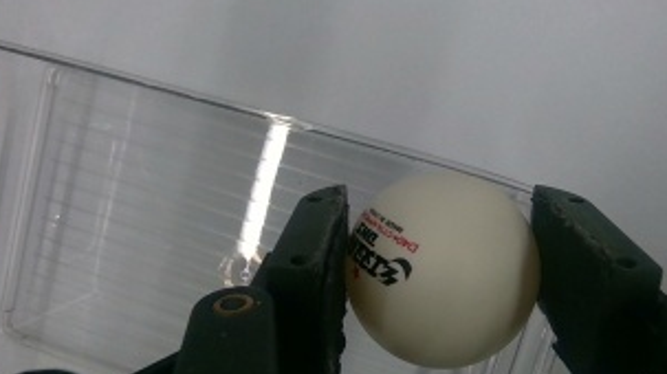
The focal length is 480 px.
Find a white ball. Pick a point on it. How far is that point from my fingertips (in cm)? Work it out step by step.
Where the fingertips would meet: at (441, 221), depth ~ 11.2 cm
White ball: at (441, 251), depth ~ 7.7 cm
Ahead = object depth - fingertip depth = 7.7 - 11.2 = -3.5 cm
Right of the fingertips ~ -0.3 cm
Down from the fingertips ~ 0.3 cm
Total distance = sqrt(ahead**2 + right**2 + down**2) = sqrt((-3.5)**2 + (-0.3)**2 + 0.3**2) = 3.5 cm
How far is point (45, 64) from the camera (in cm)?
24.3
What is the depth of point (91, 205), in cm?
24.7
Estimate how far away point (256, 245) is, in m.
0.238
